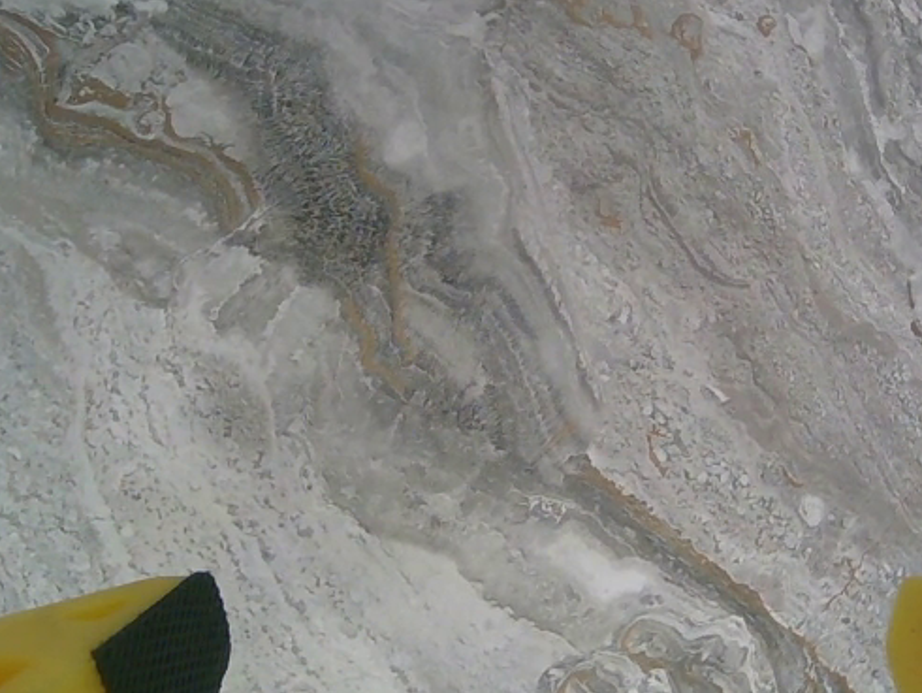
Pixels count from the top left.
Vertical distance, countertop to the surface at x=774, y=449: 0.00m
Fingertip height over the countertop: 0.12m
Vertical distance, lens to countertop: 0.21m
